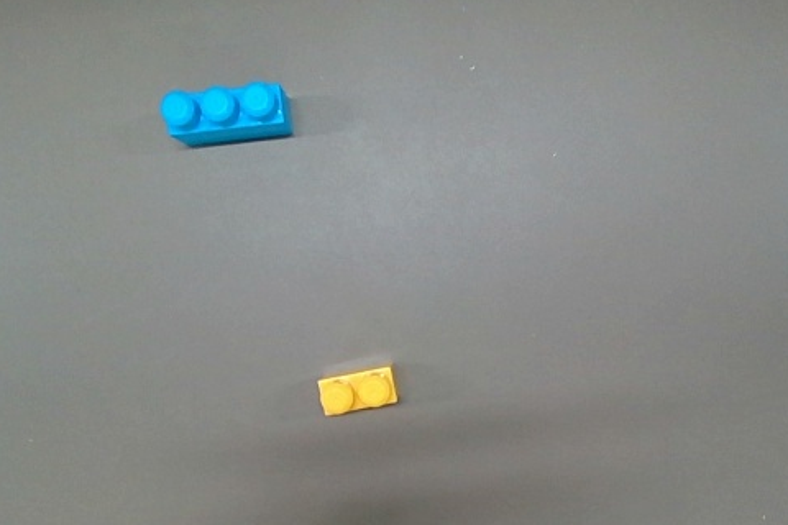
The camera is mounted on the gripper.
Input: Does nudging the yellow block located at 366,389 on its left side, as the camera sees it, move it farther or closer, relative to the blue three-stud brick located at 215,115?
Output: farther
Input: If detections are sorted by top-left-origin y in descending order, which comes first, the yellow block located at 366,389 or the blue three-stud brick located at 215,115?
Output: the yellow block
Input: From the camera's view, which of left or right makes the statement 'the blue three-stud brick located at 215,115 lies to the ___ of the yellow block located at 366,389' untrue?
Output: right
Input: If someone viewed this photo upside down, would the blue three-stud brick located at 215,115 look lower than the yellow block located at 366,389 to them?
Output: yes
